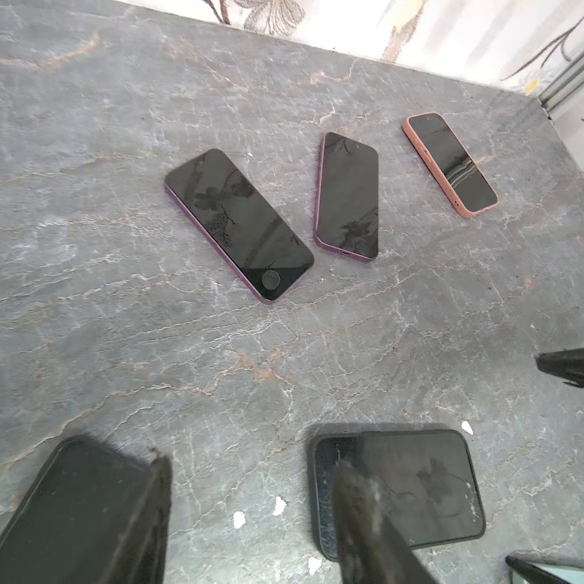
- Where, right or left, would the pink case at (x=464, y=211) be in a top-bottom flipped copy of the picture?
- Right
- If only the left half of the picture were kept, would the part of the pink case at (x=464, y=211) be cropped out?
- Yes
